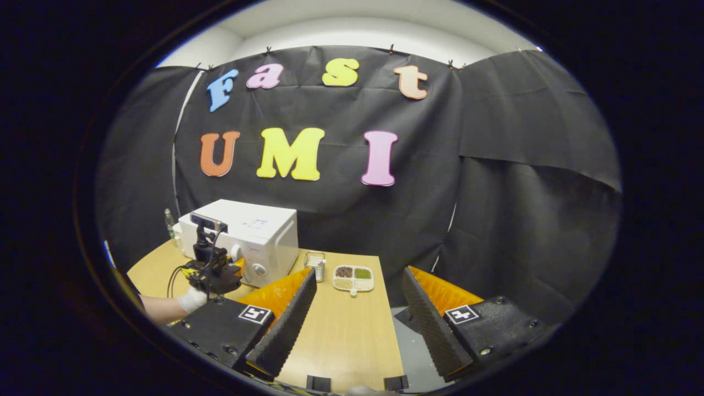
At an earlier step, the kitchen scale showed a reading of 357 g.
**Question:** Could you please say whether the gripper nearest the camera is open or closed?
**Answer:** The gripper is open.

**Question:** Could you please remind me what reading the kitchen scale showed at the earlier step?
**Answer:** The kitchen scale showed a reading of 357 g.

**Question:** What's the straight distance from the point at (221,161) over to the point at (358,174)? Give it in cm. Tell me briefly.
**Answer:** About 85.0 centimeters, straight-line.

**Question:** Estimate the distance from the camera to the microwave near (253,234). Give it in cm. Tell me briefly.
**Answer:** Roughly 46.9 centimeters.

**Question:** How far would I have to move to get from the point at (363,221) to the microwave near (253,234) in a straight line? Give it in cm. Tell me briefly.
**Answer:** Roughly 58.4 centimeters.

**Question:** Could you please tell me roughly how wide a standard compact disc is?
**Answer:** A standard compact disc is about 12 centimetres in diameter.

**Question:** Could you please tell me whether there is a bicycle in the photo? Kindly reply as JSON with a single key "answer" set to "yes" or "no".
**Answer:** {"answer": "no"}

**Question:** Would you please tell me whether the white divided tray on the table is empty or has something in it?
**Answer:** The white divided tray has something in it.

